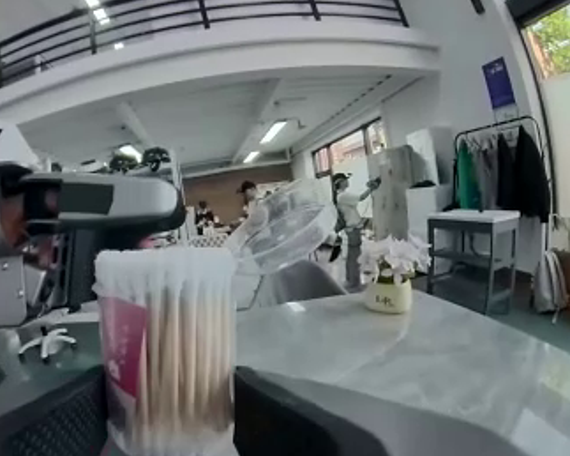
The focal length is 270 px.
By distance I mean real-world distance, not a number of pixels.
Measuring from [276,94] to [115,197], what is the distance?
3.553m

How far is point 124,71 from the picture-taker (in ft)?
6.664

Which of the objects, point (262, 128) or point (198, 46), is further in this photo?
point (262, 128)

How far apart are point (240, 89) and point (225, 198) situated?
8.264 feet

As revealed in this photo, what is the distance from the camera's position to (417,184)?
3.454 meters

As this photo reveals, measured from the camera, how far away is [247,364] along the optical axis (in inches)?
19.70

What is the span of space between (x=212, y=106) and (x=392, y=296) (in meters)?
3.706

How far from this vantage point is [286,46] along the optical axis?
248.6cm

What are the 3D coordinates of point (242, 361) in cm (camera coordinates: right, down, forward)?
(-7.2, 27.2, 51.3)

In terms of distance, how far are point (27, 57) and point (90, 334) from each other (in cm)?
328.1

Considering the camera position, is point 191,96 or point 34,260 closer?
point 34,260

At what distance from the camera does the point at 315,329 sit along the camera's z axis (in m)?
0.653

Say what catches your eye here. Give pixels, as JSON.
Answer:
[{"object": "cotton swab container", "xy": [168, 356]}, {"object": "clear round lid", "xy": [290, 223]}]

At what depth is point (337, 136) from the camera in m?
5.622

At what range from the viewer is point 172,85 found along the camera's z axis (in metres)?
2.246

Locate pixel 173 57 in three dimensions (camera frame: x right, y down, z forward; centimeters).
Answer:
(-92.0, -165.6, 216.1)

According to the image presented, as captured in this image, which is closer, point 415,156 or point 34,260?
point 34,260

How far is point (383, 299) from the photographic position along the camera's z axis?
0.718 metres
